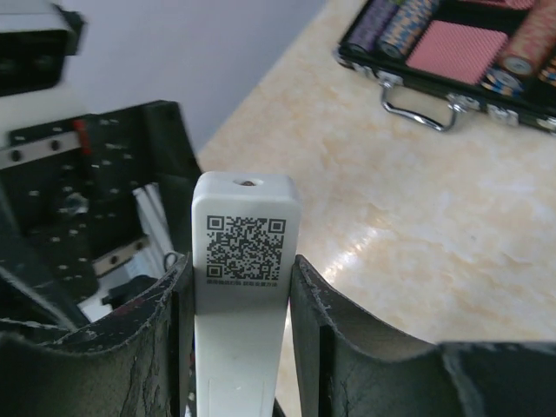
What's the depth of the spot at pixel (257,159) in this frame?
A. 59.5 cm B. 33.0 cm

A.

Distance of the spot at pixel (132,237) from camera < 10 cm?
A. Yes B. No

B.

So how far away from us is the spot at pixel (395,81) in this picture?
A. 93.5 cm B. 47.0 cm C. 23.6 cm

B.

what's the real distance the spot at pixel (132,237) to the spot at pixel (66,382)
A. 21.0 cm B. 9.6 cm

A.

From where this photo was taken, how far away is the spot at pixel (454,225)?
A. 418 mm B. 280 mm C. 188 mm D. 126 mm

A.

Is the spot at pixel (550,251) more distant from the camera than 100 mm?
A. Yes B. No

A.

